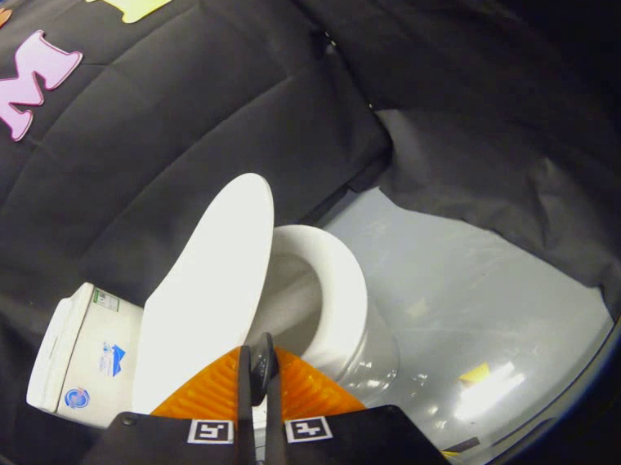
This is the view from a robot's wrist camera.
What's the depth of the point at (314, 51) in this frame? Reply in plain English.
Looking through the camera, the point at (314, 51) is about 674 mm away.
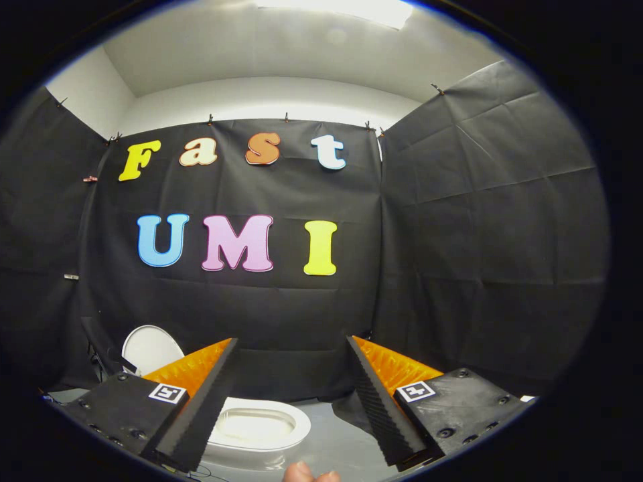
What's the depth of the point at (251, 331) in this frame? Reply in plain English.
Looking through the camera, the point at (251, 331) is about 984 mm away.
